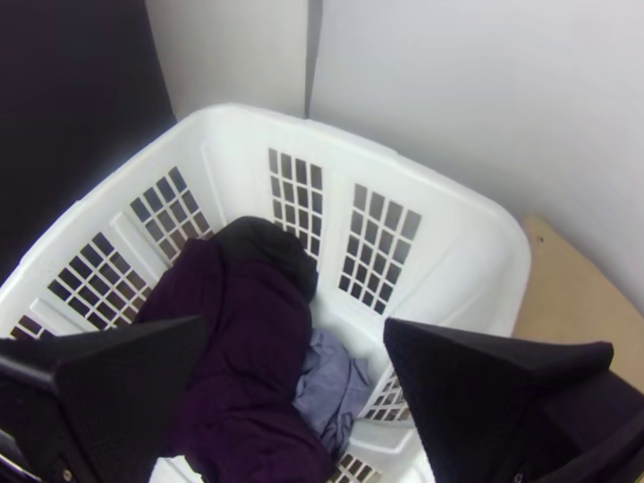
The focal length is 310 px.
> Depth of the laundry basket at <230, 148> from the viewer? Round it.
It's 38 cm away.
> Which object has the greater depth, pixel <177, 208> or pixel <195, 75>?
That's pixel <195, 75>.
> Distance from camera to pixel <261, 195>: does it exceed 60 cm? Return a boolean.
False
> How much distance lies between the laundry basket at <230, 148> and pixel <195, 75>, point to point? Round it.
I'd say 48 cm.
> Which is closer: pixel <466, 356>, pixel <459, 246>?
Closer: pixel <466, 356>
